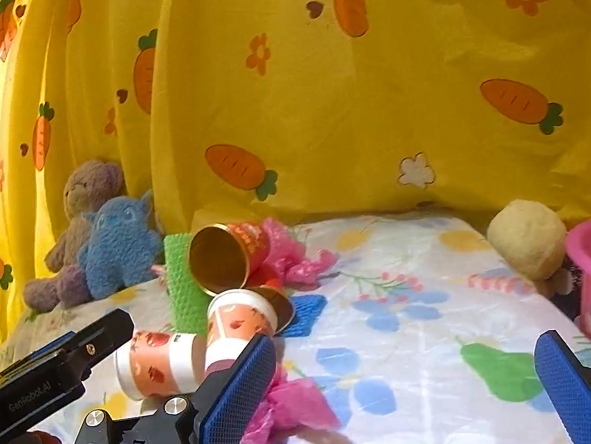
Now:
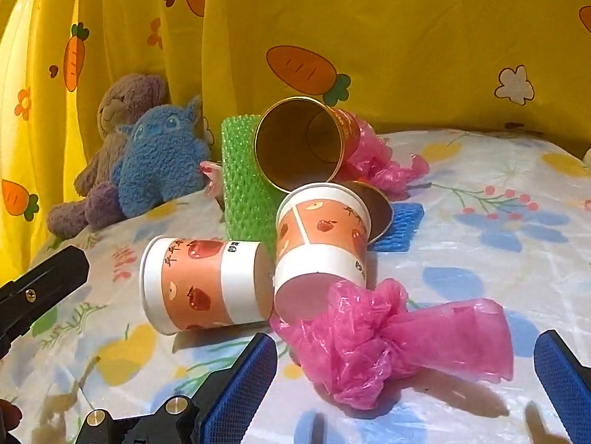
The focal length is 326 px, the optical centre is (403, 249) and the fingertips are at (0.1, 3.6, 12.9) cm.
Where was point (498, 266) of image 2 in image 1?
[375, 344]
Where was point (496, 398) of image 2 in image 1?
[352, 443]
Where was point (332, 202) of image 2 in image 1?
[241, 305]
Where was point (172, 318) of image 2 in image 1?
[139, 388]
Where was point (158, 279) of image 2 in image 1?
[127, 360]
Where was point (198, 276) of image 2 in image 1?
[154, 359]
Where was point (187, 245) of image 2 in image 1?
[145, 336]
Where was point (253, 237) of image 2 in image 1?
[193, 329]
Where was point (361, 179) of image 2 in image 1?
[270, 281]
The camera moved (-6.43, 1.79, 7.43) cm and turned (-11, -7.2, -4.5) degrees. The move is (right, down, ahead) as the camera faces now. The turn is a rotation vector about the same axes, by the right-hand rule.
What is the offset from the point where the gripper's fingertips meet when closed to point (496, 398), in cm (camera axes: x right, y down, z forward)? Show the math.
Same point in image 1: (352, 443)
Lens distortion: too large to triangulate
Depth ≈ 14.4 cm
Right of the camera ≈ 4.6 cm
Down from the camera ≈ 7.3 cm
Offset = (right, down, depth) − fingertips = (4.6, 7.3, 14.4) − (0.1, 3.6, 12.9) = (4.5, 3.7, 1.5) cm
Between the fingers? no
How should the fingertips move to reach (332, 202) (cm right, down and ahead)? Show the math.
Same point in image 1: (241, 305)
Lens distortion: too large to triangulate
Depth ≈ 20.5 cm
Right of the camera = (x − centre x) × depth ÷ focal length = (332 − 403) × 20.5 ÷ 326 = -4.5 cm
Down from the camera = (y − centre y) × depth ÷ focal length = (202 − 249) × 20.5 ÷ 326 = -3.0 cm
Offset = (right, down, depth) − fingertips = (-4.5, -3.0, 20.5) − (0.1, 3.6, 12.9) = (-4.6, -6.6, 7.6) cm
Between the fingers? no
